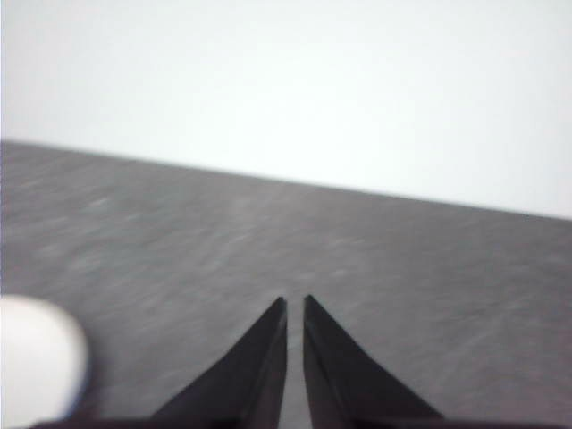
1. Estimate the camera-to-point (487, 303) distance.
~48.9 cm
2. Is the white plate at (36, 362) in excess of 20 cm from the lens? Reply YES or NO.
YES
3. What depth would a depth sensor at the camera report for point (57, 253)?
~52.1 cm
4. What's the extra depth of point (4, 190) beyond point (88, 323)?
~24.7 cm
